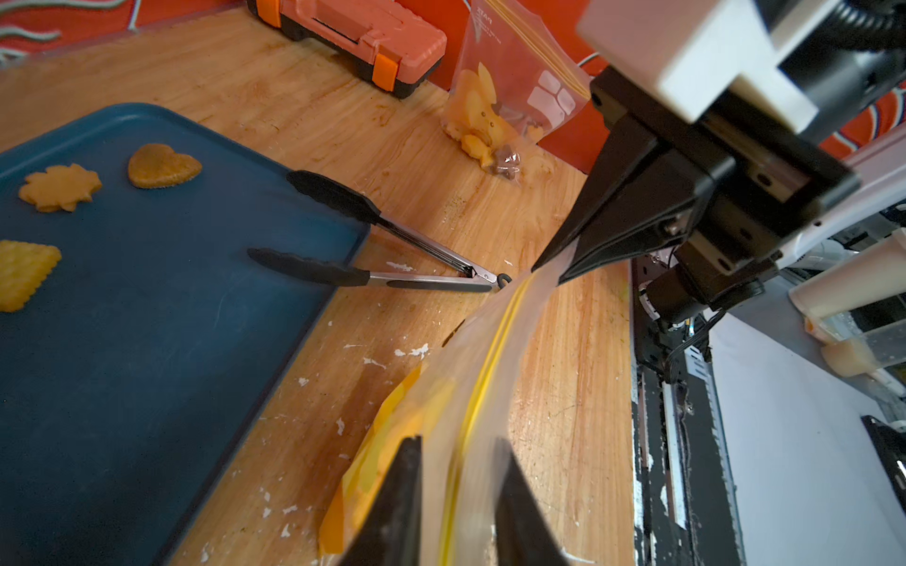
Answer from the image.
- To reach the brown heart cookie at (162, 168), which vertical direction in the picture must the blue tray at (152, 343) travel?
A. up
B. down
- A. up
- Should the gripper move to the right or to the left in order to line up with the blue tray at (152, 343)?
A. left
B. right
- A. left
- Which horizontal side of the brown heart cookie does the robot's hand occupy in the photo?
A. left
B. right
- B. right
